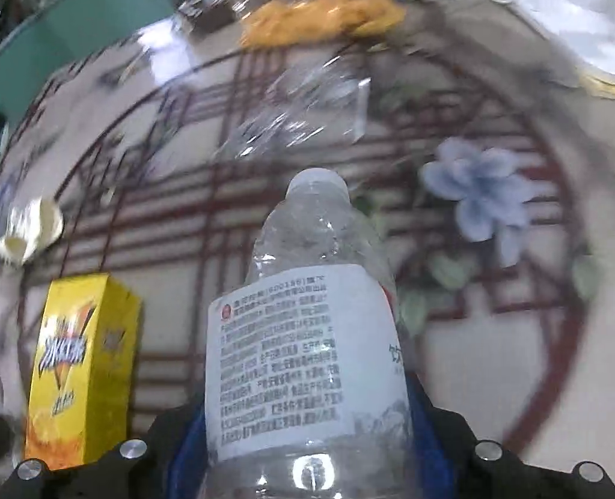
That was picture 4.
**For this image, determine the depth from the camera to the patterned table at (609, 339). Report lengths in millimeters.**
The camera is 147 millimeters from the patterned table at (609, 339).

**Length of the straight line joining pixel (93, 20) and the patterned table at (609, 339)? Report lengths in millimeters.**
The distance is about 2978 millimeters.

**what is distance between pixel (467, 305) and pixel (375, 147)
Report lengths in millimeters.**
Close to 122 millimeters.

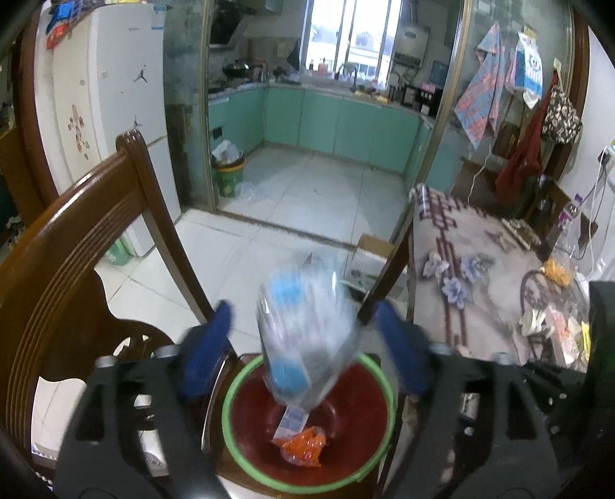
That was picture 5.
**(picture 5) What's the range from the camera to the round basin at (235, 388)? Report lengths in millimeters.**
Close to 277 millimeters.

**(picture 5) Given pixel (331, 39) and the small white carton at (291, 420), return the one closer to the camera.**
The small white carton at (291, 420) is in front.

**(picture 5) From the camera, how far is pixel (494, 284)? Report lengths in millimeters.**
Roughly 373 millimeters from the viewpoint.

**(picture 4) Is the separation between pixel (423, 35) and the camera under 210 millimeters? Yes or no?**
no

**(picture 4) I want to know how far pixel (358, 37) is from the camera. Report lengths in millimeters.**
Looks like 321 millimeters.

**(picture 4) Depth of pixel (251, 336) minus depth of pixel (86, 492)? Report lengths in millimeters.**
Around 42 millimeters, I think.

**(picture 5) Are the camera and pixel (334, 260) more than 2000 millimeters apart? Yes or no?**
no

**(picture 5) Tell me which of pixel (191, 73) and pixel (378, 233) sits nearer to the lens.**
Looks like pixel (191, 73).

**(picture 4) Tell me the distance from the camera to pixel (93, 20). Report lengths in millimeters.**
Pixel (93, 20) sits about 1923 millimeters away.

